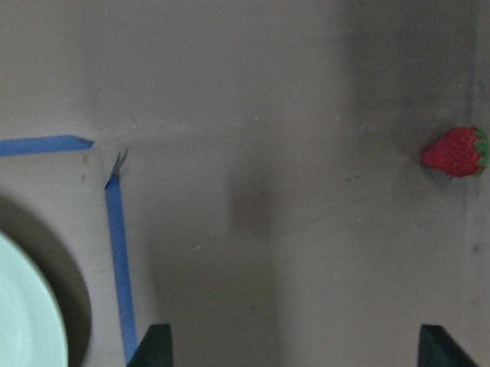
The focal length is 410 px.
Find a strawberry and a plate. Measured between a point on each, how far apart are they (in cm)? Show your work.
Strawberry: pixel (458, 152), depth ≈ 24.3 cm
Plate: pixel (19, 338), depth ≈ 25.7 cm
Difference across the image ≈ 29.5 cm
Depth difference = 25.7 - 24.3 = 1.4 cm
Total distance = √(difference across the image² + depth difference²) = √(29.5² + 1.4²) = 29.5 cm
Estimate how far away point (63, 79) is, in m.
0.237
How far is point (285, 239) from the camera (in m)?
0.259
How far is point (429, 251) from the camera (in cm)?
26.6
